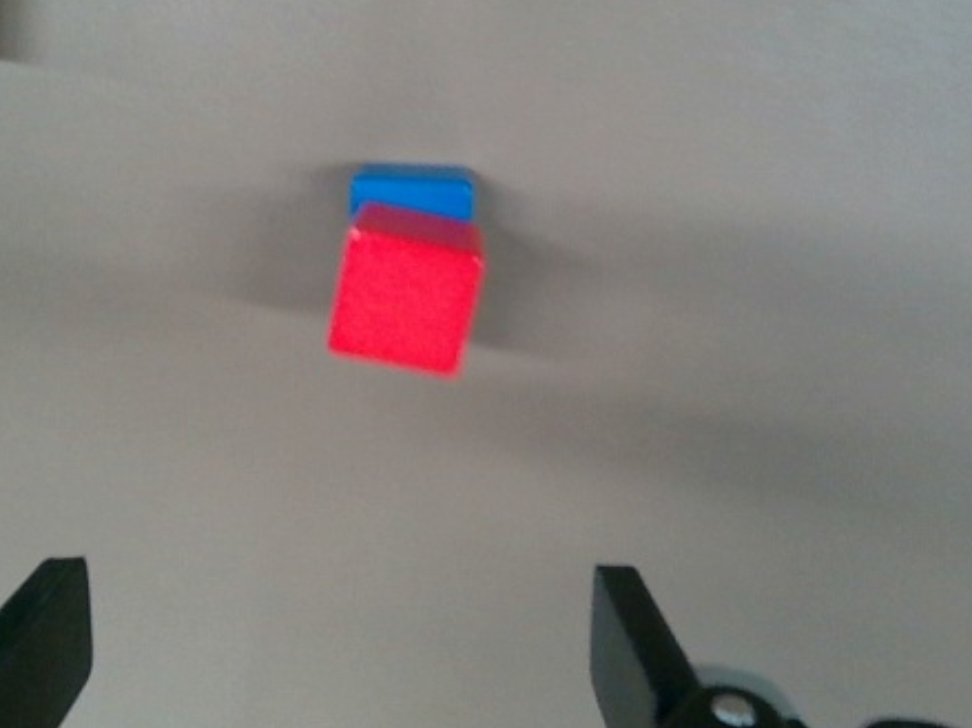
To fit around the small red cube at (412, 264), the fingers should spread 5.0 centimeters.
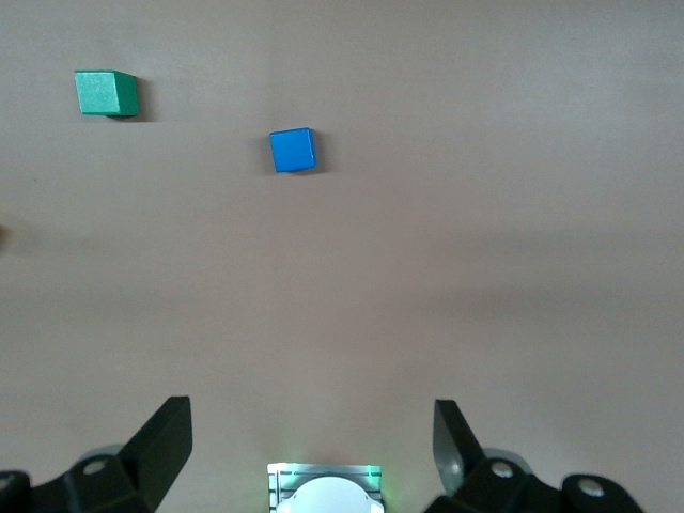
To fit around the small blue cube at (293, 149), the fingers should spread 5.1 centimeters.
